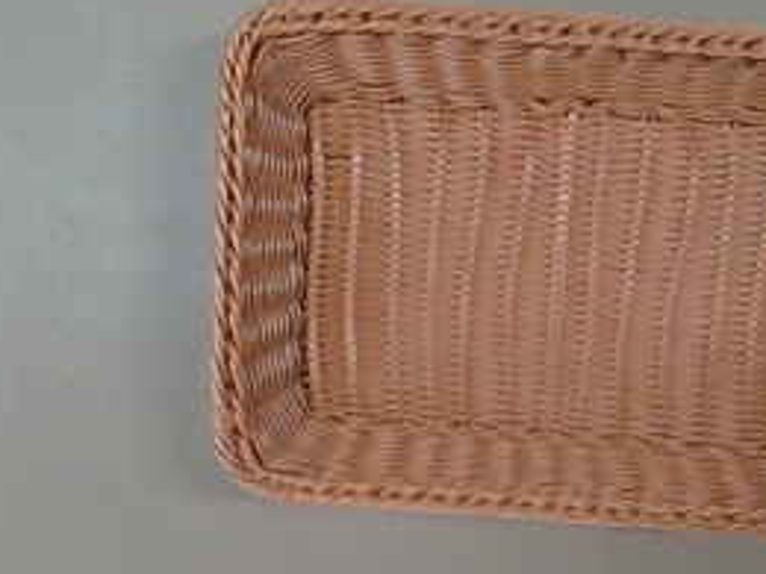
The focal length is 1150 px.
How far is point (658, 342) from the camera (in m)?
0.622
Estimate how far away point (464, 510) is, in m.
0.578
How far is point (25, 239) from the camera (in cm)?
61.6
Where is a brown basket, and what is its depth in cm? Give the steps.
Location: (564, 266)
Opposite edges: (544, 515), (582, 19)
Size in the image = √((582 - 544)² + (515 - 19)²) = 497 px
Physical size ≈ 24.1 cm
Depth = focal length × physical size / size in the image = 1150 × 24.1 / 497 = 55.8 cm
